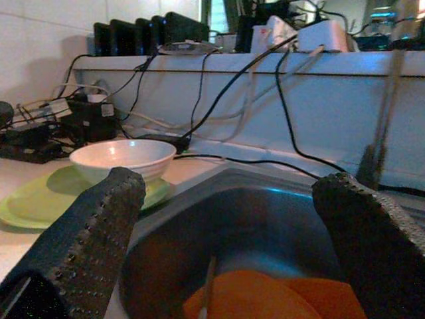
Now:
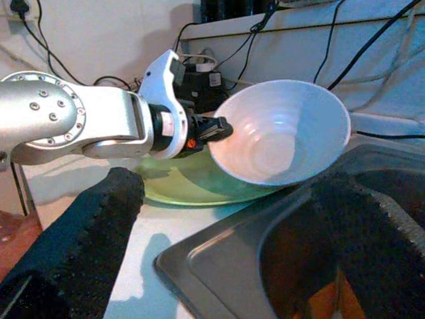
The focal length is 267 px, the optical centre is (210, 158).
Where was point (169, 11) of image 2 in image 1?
[59, 40]
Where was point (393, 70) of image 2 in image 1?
[244, 110]
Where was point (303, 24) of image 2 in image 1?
[181, 68]
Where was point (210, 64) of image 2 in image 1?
[102, 95]
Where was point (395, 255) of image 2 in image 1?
on the gripper
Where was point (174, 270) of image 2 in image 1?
hidden
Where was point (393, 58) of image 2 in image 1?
[244, 101]
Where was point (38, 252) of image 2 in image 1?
on the gripper
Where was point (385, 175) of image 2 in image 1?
[240, 192]
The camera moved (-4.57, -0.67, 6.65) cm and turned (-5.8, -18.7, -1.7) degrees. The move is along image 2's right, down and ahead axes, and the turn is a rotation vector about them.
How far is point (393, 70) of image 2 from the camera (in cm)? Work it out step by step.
In image 1: (244, 110)
Lens distortion: small
Without the rotation = (244, 110) rotated by (5.8, 18.7, 1.7) degrees = (344, 77)
Disparity in x = 344 - 393 = -49 px
Pixels from centre = 344 - 210 = 134 px
Depth = (focal length · move right - pixels from centre · move ahead) / disparity = (267 · (-4.57) - 134 · 6.65) / (-49) = (-1220.19 - 891.1) / (-49) = -2111.29 / (-49) = 43.1 cm
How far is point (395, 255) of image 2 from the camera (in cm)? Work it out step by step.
In image 1: it moves with the camera, so can't triangulate
Depth ≈ 6.5 cm
